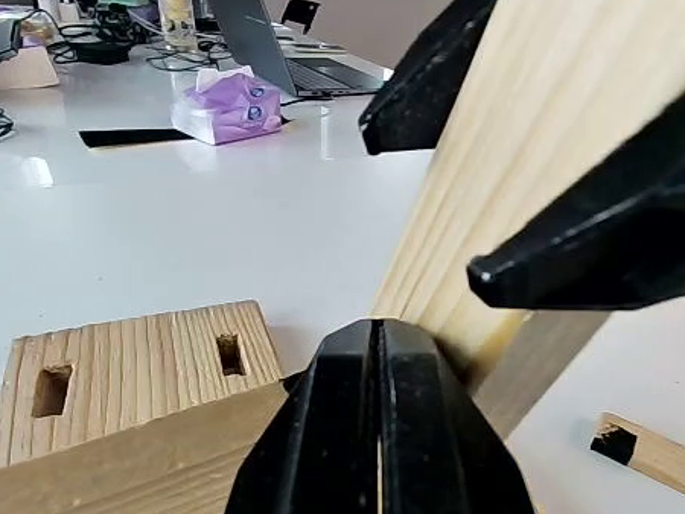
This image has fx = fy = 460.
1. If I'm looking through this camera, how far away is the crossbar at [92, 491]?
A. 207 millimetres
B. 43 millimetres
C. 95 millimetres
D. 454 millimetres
C
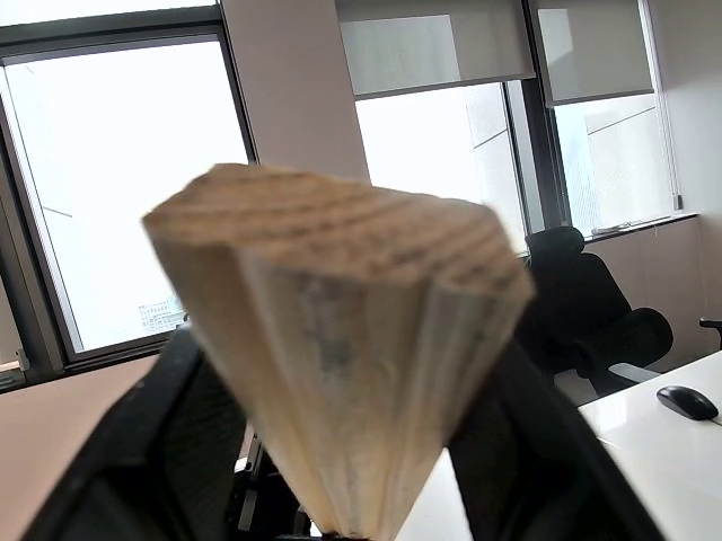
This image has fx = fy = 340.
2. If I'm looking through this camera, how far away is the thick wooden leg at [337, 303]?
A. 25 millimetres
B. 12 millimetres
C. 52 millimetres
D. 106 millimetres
C
